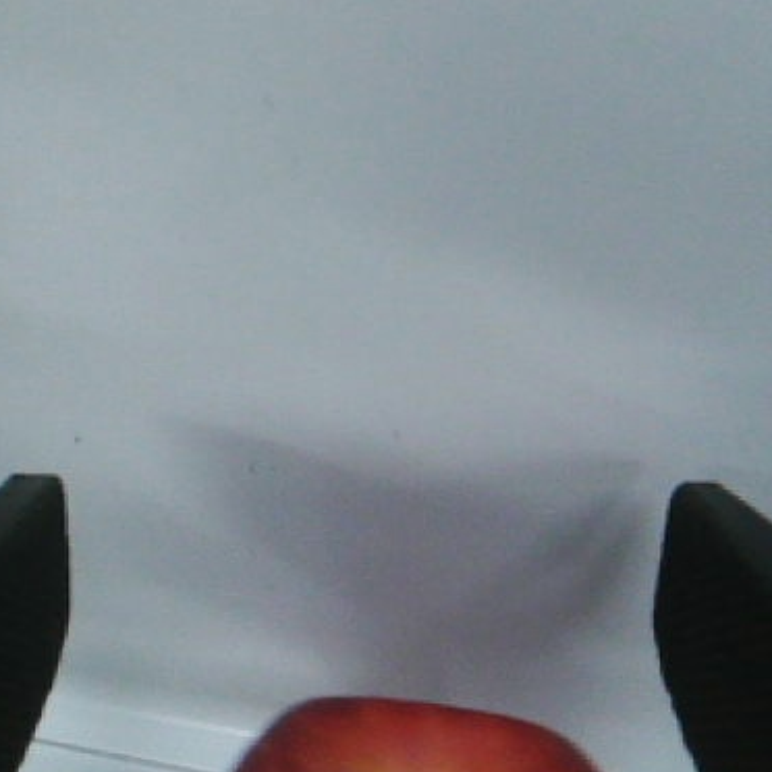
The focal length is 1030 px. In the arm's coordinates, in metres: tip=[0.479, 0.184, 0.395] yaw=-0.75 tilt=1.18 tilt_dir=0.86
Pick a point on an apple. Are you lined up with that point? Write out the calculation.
Apple: at (416, 768)
Going straight down, the gripper lands at: (394, 728)
Gap right in the picture ~ 0.003 m
Gap up in the picture ~ -0.006 m
Picture right, in the arm's axes = (cos(yaw), sin(yaw)) = (cos(-0.75), sin(-0.75)) = (0.732, -0.682)
Picture up, in the arm's axes = (-sin(yaw), cos(yaw)) = (0.682, 0.732)
Move = gap right * picture right + gap up * picture up = 0.003 * (0.732, -0.682) + (-0.006) * (0.682, 0.732) = (-0.002, -0.006) m
Goal = tip + move = (0.479, 0.184) + (-0.002, -0.006) = (0.477, 0.178) m
Length of the move = sqrt((-0.002)**2 + (-0.006)**2) = 0.006 m
Lined up (within 0.02 m)? 0.006 < 0.02, so yes
